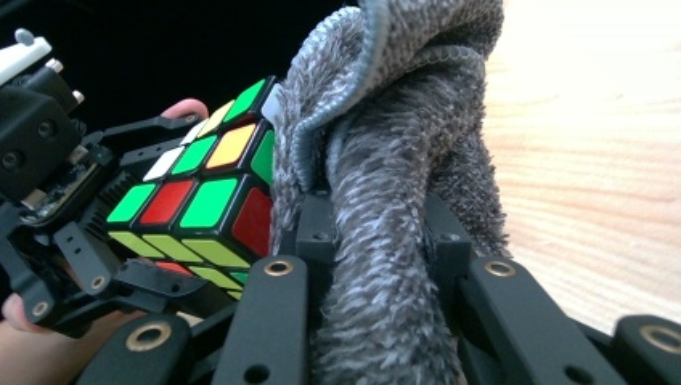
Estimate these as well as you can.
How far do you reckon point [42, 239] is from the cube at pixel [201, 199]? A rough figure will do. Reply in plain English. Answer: The direct distance between point [42, 239] and the cube at pixel [201, 199] works out to 10 cm.
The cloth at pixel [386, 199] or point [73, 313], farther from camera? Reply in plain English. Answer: Of the two, the cloth at pixel [386, 199] and point [73, 313], the farther is point [73, 313].
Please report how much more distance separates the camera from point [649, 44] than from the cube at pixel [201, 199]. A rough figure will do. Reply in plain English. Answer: The depth of point [649, 44] exceeds that of the cube at pixel [201, 199] by 16 cm.
